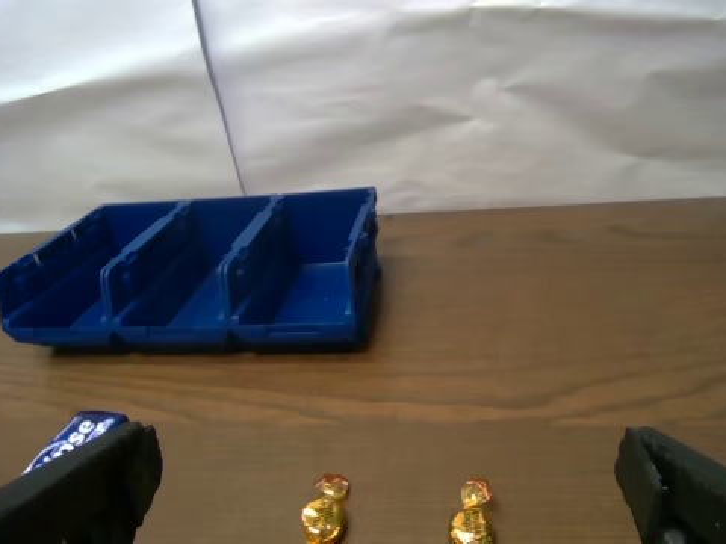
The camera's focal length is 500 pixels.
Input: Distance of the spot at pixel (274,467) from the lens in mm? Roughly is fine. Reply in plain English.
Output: 307 mm or so.
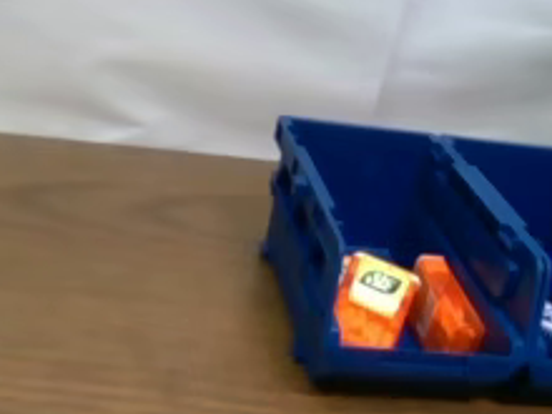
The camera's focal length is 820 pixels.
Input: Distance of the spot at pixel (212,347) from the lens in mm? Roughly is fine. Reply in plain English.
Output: 408 mm or so.
